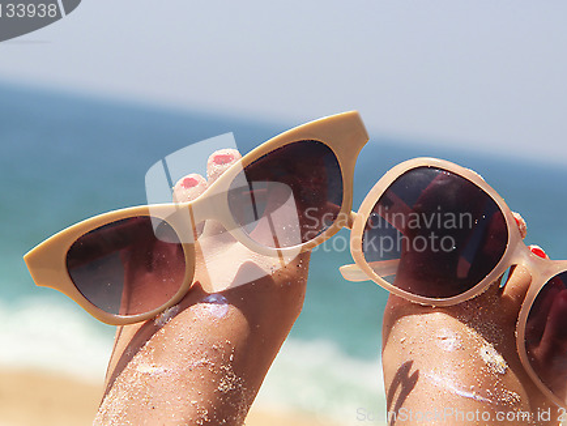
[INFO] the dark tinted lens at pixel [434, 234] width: 56 millimetres
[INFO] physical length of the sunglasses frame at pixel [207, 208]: 139 millimetres
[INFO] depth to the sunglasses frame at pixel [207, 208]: 307 millimetres
